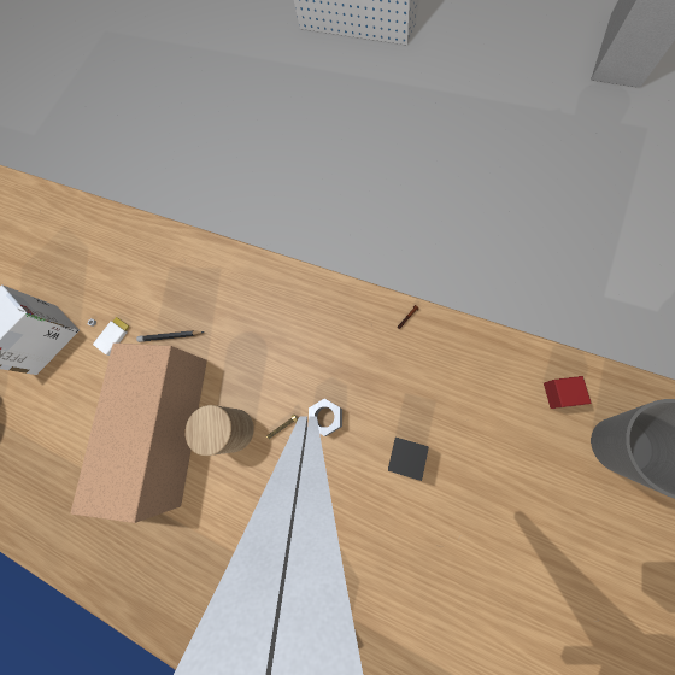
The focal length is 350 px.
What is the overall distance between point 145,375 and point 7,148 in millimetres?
2178

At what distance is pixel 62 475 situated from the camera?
470 millimetres

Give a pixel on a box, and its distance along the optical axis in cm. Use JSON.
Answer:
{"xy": [140, 434], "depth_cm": 38.0}

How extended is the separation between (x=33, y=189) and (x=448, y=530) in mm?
845

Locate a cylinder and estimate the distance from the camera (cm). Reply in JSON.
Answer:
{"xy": [218, 430], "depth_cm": 38.5}

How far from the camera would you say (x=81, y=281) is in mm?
549

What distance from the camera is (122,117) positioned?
5.504 feet

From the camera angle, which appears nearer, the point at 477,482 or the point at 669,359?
the point at 477,482

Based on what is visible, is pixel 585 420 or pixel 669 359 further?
pixel 669 359

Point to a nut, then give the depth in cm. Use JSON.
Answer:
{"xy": [336, 416], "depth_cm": 41.9}

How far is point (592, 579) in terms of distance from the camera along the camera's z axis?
360 mm

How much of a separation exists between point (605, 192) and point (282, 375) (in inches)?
55.37

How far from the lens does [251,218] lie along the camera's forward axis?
142.2 cm

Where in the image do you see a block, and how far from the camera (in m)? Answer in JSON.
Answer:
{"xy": [408, 458], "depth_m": 0.381}

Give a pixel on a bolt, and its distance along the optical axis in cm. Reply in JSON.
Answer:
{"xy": [283, 426], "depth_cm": 43.8}

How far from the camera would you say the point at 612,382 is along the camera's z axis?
0.406 metres

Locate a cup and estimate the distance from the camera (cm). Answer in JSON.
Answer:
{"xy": [644, 445], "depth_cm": 38.1}

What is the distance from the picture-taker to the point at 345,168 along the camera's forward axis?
142.3 cm

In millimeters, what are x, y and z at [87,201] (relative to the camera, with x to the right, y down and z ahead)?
(-423, -229, 591)

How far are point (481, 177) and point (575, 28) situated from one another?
0.812 m

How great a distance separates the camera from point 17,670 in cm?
57.3

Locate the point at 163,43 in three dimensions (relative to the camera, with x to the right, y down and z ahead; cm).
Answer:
(-88.5, -149.1, 177.5)
